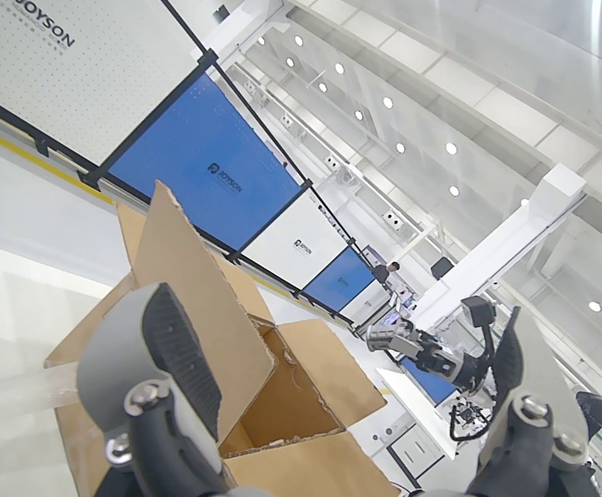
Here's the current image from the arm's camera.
which is nearer, the surface at (9, 324) or the surface at (301, 90)
Tell me briefly.
Answer:
The surface at (9, 324), by the look of it.
Between the surface at (131, 28) and the surface at (328, 12), what's closest to the camera? Tell me briefly.
Answer:
The nearer one is the surface at (131, 28).
Work out how far the surface at (106, 129) is from the camera's viewpoint. Round it. Tell me briefly.
Answer:
Its depth is about 2.3 meters.
depth from camera for the surface at (78, 187)
Round it. Tell me briefly.
Answer:
That's 2.3 meters.
What's the camera's distance to the surface at (308, 461)? Round it. Tell me briefly.
Answer:
0.3 meters or so.
Distance from the surface at (106, 129) to the surface at (9, 324)? Round it. Tell me briefly.
Answer:
Somewhere around 2.2 meters.
